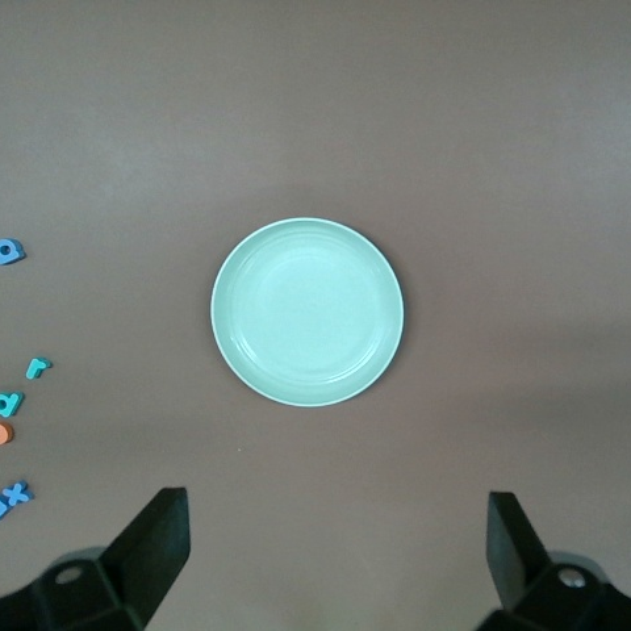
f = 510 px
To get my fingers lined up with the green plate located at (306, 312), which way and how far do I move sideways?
6.0 centimeters to the left.
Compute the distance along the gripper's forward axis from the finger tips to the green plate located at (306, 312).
~38.7 centimeters.
